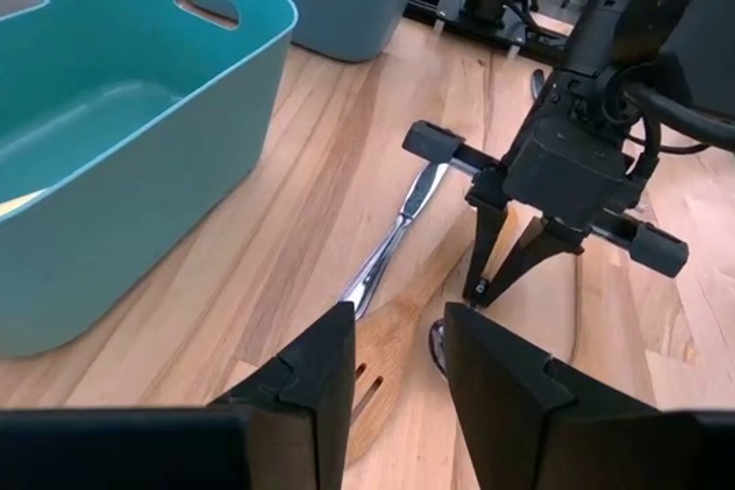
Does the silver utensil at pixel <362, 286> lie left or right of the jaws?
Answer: left
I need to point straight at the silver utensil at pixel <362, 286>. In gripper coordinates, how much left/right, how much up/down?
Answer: 1.0 cm to the left; 7.2 cm down.
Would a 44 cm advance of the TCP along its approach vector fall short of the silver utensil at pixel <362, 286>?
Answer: No.
